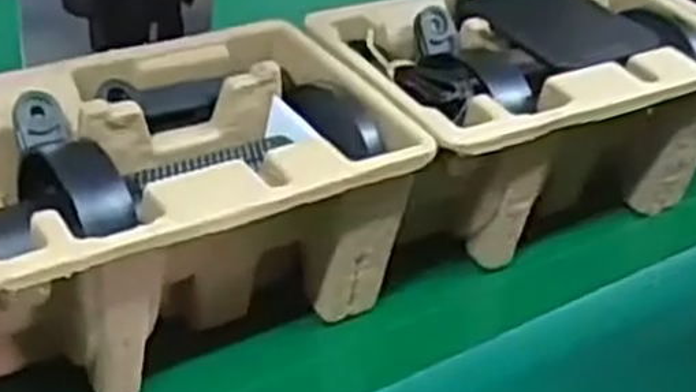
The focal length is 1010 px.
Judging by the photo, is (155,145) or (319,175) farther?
(155,145)

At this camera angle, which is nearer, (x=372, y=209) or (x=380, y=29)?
(x=372, y=209)

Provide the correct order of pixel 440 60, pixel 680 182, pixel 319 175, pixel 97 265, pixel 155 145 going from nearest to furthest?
pixel 97 265 → pixel 319 175 → pixel 155 145 → pixel 440 60 → pixel 680 182

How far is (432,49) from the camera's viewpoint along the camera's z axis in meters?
0.585

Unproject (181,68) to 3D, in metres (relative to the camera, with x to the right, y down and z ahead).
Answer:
(-0.087, -0.066, 0.523)

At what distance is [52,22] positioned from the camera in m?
0.596

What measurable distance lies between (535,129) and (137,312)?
216mm

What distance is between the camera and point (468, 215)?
0.574 metres

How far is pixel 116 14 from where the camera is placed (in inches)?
23.66

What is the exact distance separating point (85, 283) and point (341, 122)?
168mm

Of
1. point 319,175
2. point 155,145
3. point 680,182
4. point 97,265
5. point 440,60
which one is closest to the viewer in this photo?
point 97,265

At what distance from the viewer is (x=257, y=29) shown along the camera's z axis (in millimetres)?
561

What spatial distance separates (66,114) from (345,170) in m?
0.138

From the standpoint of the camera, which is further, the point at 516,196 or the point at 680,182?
the point at 680,182

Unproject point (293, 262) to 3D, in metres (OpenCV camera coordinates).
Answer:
(-0.029, 0.036, 0.535)

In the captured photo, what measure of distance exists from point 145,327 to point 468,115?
19.6cm

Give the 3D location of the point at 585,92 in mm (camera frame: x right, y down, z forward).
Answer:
(124, -54, 537)

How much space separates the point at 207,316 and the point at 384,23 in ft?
0.667

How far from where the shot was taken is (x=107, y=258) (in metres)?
0.396

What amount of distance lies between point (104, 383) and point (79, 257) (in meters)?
0.091

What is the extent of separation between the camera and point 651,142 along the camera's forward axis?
61.0 centimetres

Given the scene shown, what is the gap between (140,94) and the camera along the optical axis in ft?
1.661

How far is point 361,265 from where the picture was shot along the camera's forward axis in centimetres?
51.5
